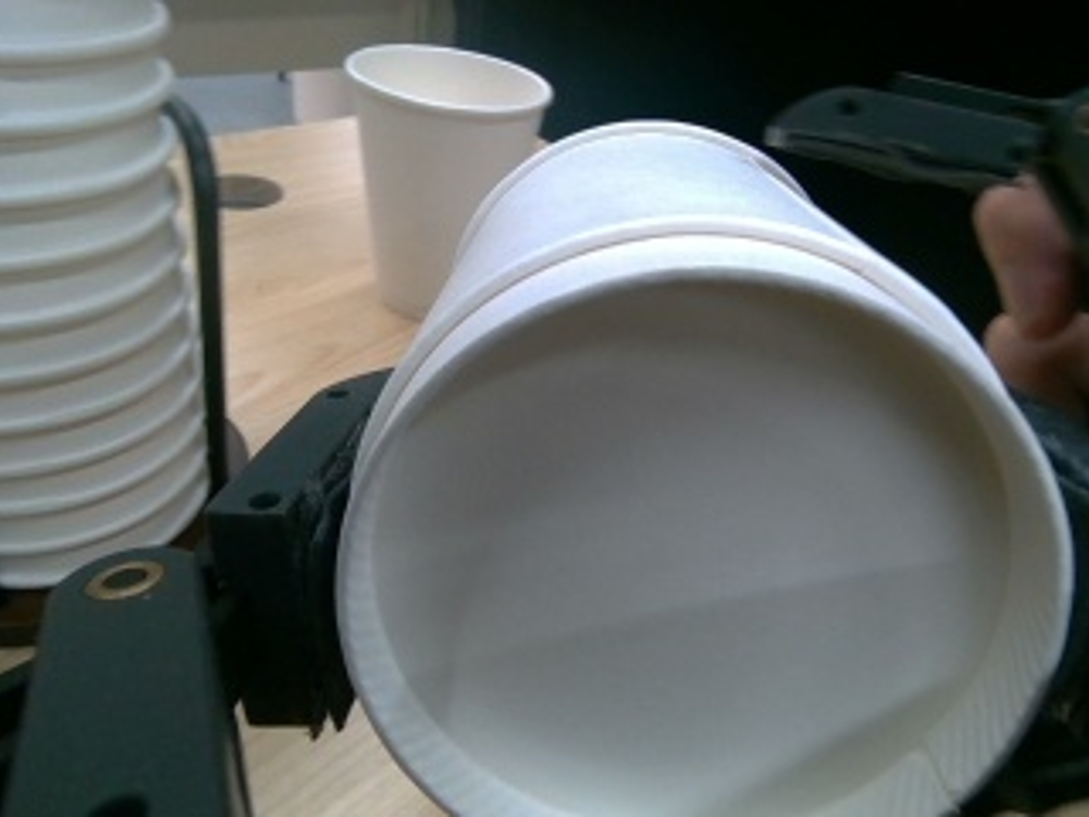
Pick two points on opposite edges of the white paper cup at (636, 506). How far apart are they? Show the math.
Actual size ~ 6.6 cm
Edges: (352, 504), (1060, 511)
Size in pixels = sqrt((1060 - 352)**2 + (511 - 504)**2) = 708 px
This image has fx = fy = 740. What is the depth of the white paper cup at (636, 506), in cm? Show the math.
Distance = focal length * actual size / size in pixels = 740 * 6.6 / 708 = 6.9 cm
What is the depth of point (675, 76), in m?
1.241
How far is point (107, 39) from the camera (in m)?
0.146
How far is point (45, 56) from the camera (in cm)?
13.7
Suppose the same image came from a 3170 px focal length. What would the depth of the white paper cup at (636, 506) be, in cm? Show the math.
Distance = focal length * actual size / size in pixels = 3170 * 6.6 / 708 = 29.6 cm
